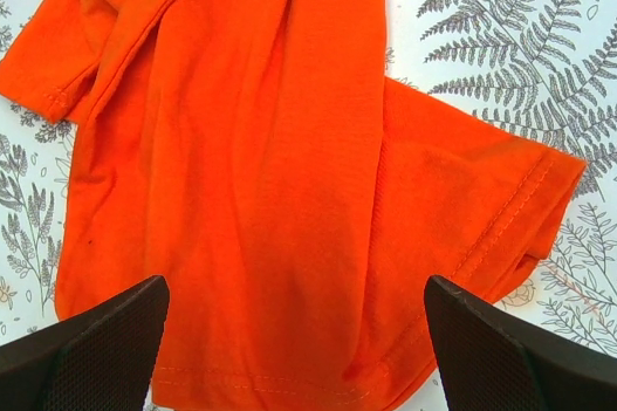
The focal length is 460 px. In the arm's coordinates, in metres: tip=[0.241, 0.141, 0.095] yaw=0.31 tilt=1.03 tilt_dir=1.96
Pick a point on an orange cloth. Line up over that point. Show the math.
Orange cloth: pixel (255, 169)
Where the gripper would land: (315, 289)
Offset right in the picture: about -0.028 m
Offset up in the picture: about 0.057 m
Picture right, in the arm's axes = (cos(yaw), sin(yaw)) = (cos(0.31), sin(0.31)) = (0.952, 0.305)
Picture up, in the arm's axes = (-sin(yaw), cos(yaw)) = (-0.305, 0.952)
Move = offset right * picture right + offset up * picture up = -0.028 * (0.952, 0.305) + 0.057 * (-0.305, 0.952) = (-0.044, 0.046) m
Target = tip + move = (0.241, 0.141) + (-0.044, 0.046) = (0.197, 0.187) m
Length of the move = sqrt((-0.044)^2 + 0.046^2) = 0.064 m
Lined up before the move (within 0.02 m)? 0.064 >= 0.02, so no
